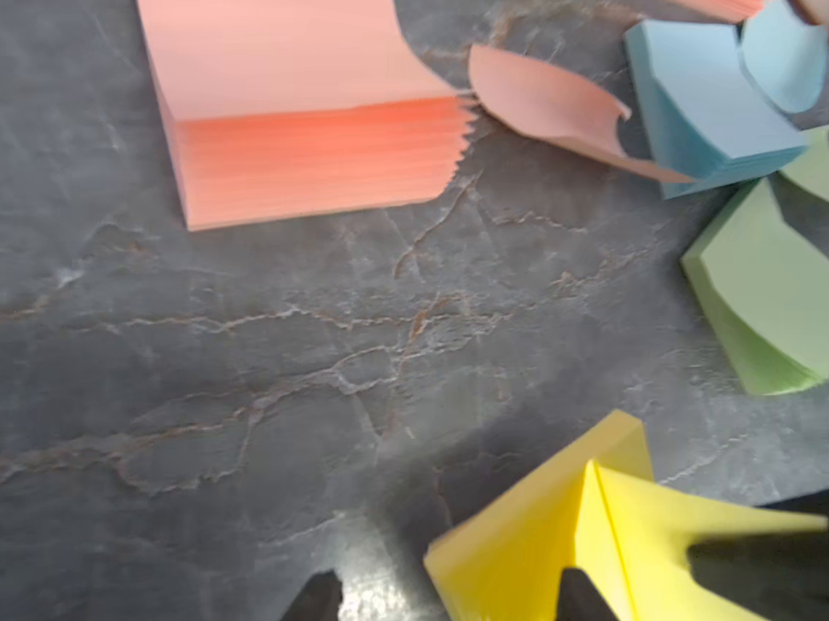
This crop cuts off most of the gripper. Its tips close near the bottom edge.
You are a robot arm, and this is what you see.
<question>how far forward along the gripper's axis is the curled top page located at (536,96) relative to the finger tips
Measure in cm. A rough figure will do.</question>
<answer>15 cm.</answer>
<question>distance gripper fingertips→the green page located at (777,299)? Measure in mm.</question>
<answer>220 mm.</answer>
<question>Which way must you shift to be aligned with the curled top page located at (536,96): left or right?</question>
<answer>Right.</answer>
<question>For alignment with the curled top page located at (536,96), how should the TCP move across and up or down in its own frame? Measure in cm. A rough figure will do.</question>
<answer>Right 4 cm, up 8 cm.</answer>
